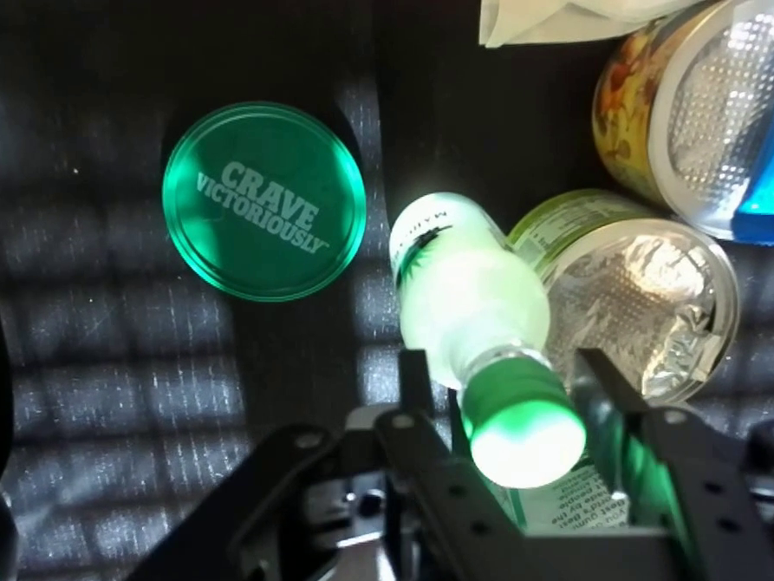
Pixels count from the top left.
(1) A vertical line starts at the photo's centre and slides sideways. To reach a side edge without ever crossing the green lid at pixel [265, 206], which way should it slide, right or left?
Solution: right
(2) In standard image coordinates, is the x value of the green lid greater than half the image width?
Solution: no
